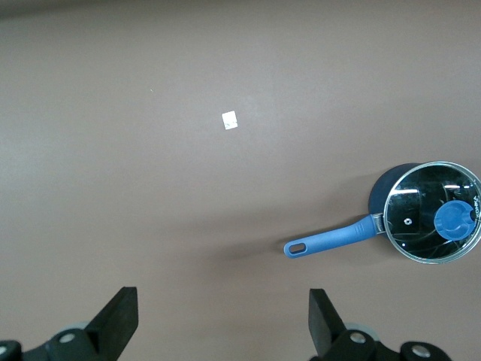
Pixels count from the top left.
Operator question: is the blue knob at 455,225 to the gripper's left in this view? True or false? false
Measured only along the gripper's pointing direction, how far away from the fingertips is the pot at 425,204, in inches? around 12.2 in
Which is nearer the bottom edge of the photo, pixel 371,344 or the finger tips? pixel 371,344
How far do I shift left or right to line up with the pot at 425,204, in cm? right: 30.8 cm
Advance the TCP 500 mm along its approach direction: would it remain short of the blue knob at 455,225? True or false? false
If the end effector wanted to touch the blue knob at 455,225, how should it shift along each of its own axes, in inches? right: 12.9 in / down: 0.9 in / forward: 10.6 in
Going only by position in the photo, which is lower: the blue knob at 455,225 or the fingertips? the fingertips
